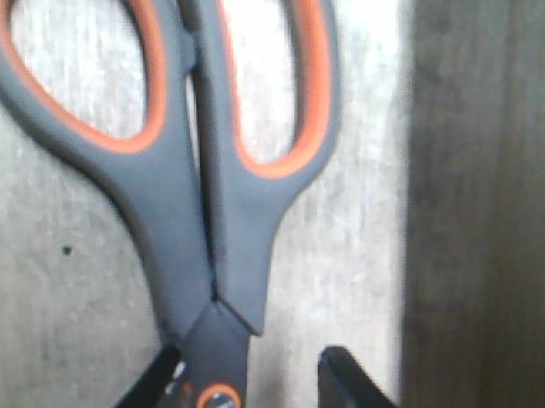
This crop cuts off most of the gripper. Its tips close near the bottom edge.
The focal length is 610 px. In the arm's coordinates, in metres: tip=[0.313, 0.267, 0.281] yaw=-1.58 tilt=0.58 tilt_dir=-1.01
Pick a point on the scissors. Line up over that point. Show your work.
Scissors: pixel (204, 251)
Spot straight below the gripper: (220, 360)
Offset right in the picture ≈ -0.003 m
Offset up in the picture ≈ 0.025 m
Picture right, in the arm's axes = (cos(yaw), sin(yaw)) = (cos(-1.58), sin(-1.58)) = (-0.009, -1.000)
Picture up, in the arm's axes = (-sin(yaw), cos(yaw)) = (1.000, -0.009)
Move = offset right * picture right + offset up * picture up = -0.003 * (-0.009, -1.000) + 0.025 * (1.000, -0.009) = (0.025, 0.003) m
Target = tip + move = (0.313, 0.267) + (0.025, 0.003) = (0.338, 0.270) m
Distance to move = sqrt(0.025^2 + 0.003^2) = 0.025 m
Already lined up (within 0.02 m)? 0.025 >= 0.02, so no
